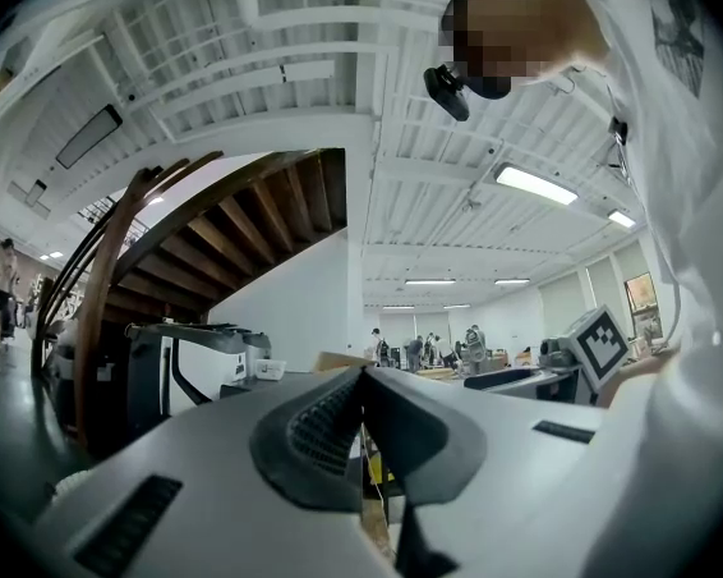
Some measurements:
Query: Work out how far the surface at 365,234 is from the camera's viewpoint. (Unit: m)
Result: Maybe 2.411 meters.
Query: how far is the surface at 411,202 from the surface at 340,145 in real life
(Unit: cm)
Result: My estimate is 122.5 centimeters.
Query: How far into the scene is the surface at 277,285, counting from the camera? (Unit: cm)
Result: The camera is 217.1 centimeters from the surface at 277,285.
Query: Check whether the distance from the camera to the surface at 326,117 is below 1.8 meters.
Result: yes
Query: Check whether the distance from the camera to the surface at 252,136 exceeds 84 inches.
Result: no
